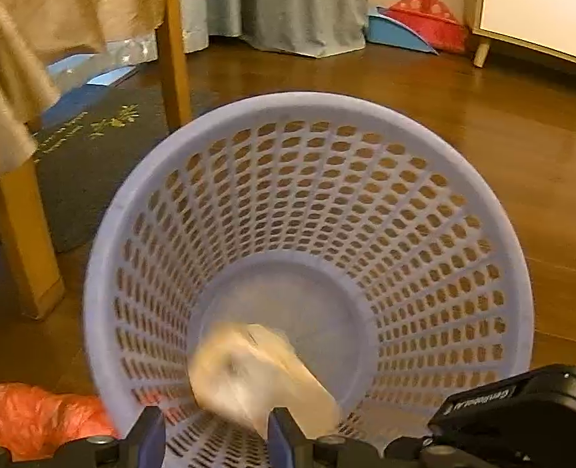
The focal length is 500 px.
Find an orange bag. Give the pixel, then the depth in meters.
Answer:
(45,418), 0.328 meters

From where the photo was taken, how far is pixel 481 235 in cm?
27.3

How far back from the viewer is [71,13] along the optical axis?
1.203 ft

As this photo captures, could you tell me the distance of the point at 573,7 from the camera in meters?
1.154

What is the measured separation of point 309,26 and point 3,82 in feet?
3.676

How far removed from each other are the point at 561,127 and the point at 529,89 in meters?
0.262

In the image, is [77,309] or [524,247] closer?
[77,309]

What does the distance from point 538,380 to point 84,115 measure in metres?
0.968

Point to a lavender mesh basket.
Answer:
(132, 248)

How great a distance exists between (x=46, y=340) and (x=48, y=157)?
433 mm

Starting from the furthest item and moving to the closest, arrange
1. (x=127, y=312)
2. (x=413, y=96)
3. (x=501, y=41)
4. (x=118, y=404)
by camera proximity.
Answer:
(x=501, y=41) → (x=413, y=96) → (x=127, y=312) → (x=118, y=404)

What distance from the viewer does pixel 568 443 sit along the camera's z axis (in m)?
0.145

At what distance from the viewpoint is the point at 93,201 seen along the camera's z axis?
2.215 feet

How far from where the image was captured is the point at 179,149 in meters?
0.276

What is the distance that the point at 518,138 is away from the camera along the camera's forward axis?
38.00 inches

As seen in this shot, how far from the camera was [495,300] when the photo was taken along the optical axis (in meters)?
0.265

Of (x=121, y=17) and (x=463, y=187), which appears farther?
(x=121, y=17)

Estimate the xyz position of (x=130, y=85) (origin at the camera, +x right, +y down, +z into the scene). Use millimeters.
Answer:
(-353, -353, 1072)

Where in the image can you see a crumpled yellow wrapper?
[259, 381]

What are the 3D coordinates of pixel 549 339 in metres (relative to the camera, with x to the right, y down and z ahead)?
(0.309, 0.111, 0.511)
